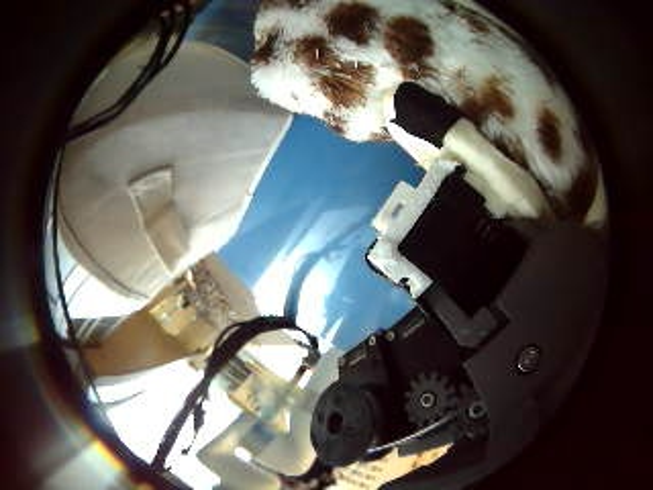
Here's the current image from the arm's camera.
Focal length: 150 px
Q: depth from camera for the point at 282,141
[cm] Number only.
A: 11.2
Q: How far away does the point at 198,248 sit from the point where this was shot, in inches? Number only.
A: 5.5
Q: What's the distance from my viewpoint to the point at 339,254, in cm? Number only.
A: 14.1
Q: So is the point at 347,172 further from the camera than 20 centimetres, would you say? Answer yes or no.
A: no
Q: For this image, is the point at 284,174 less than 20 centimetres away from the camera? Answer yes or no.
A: yes
